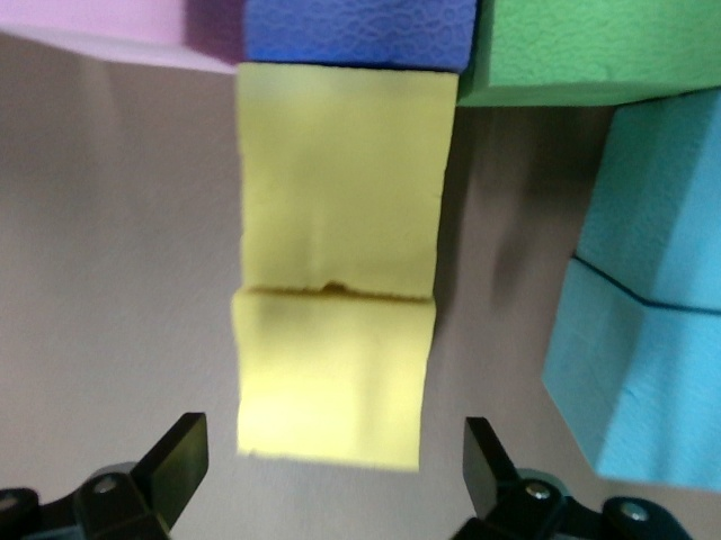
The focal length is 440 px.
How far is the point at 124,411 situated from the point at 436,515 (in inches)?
6.68

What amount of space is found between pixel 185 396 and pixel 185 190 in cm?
10.2

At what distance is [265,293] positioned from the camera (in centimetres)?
13.3

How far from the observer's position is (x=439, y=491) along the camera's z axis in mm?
221

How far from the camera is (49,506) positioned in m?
0.103

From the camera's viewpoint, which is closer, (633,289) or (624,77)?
(624,77)

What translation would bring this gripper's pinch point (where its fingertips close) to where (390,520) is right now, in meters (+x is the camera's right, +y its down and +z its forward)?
(0.024, 0.068, 0.065)

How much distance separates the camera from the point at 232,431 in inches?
8.65

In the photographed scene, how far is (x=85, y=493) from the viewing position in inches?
4.00

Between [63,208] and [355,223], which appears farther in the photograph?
[63,208]

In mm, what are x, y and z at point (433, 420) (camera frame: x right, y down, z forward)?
(33, 70, 209)

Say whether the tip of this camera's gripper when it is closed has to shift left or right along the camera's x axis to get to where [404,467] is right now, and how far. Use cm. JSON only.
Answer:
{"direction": "right", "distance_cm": 2.4}

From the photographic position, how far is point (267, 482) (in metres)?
0.228

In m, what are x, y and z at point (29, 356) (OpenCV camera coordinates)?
(-0.166, 0.040, 0.214)

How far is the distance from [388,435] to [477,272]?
0.079m

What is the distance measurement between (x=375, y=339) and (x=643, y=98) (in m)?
0.114

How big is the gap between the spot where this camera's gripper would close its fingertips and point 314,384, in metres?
0.037

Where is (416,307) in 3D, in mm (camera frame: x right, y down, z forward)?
(16, 10, 130)

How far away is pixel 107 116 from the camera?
6.96 inches

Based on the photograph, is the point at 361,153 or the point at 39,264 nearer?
the point at 361,153

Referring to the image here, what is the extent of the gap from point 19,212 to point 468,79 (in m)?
0.197

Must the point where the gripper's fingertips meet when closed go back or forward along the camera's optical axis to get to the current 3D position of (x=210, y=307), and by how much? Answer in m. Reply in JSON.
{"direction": "forward", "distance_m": 0.035}

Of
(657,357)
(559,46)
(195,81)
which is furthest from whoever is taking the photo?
(195,81)

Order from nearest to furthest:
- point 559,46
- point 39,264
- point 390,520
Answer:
point 559,46, point 39,264, point 390,520

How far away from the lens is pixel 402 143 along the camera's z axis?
0.381ft

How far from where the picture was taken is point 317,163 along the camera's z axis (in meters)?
0.119
